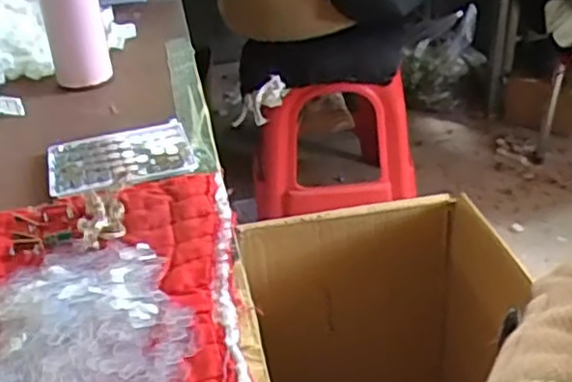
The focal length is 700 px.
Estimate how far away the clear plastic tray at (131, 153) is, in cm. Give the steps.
Edges: (47, 174), (191, 145)
Actual size ≈ 13.5 cm
Size in pixels = √((191 − 47)² + (174 − 145)²) = 147 px
Distance from the camera = focal length × actual size ÷ size in pixels = 700 × 13.5 ÷ 147 = 64.3 cm
